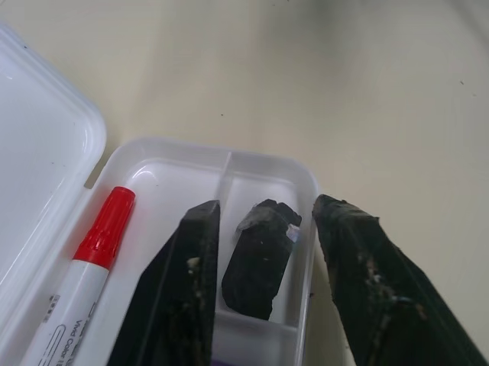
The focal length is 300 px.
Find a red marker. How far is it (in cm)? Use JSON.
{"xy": [55, 343], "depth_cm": 9.8}
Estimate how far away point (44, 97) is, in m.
0.117
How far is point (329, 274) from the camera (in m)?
0.101
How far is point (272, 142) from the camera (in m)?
0.148
